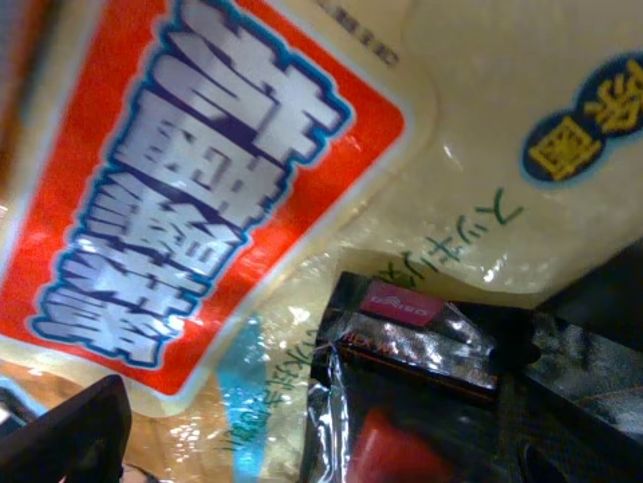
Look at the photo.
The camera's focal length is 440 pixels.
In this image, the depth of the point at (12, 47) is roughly 5.6 centimeters.
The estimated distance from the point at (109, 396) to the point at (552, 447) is 8.3 centimeters.
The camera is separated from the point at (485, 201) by 6.9 centimeters.
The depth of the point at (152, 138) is 6.8 centimeters.
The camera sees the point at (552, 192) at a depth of 6.7 centimeters.
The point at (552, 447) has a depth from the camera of 7.5 centimeters.
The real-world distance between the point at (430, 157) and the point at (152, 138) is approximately 4.3 centimeters.
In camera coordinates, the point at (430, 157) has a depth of 6.6 centimeters.
